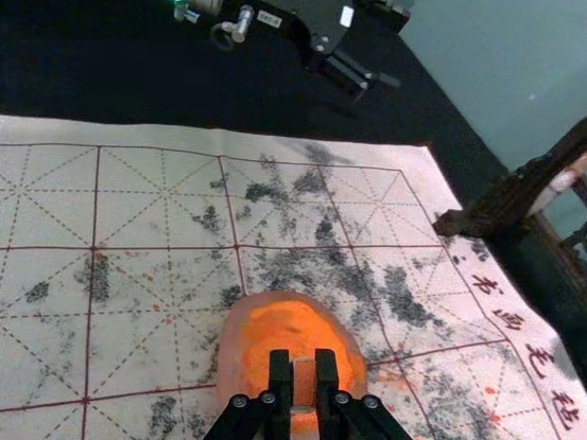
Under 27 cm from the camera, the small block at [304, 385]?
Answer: Yes
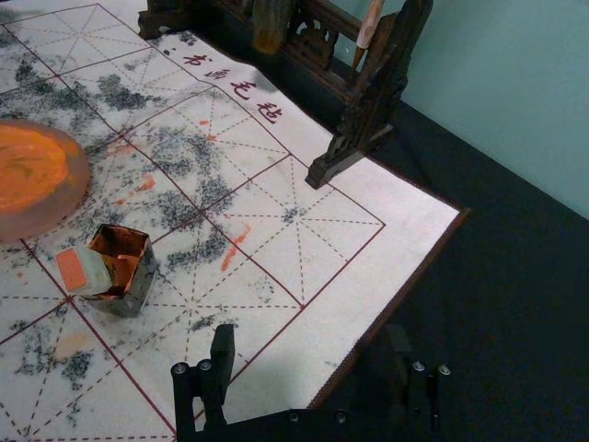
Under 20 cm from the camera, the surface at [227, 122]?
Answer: No
